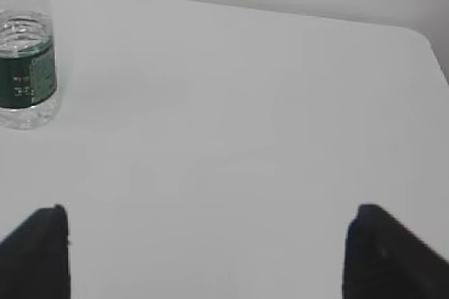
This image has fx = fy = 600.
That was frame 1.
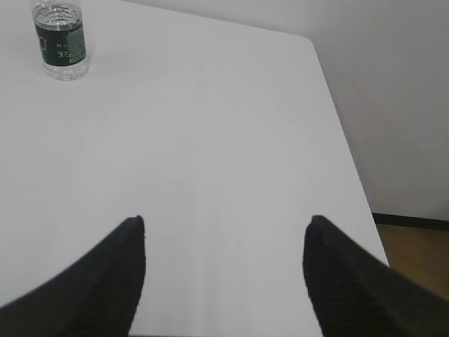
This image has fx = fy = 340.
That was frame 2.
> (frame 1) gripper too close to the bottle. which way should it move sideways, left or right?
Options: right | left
right
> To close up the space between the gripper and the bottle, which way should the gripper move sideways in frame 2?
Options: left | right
left
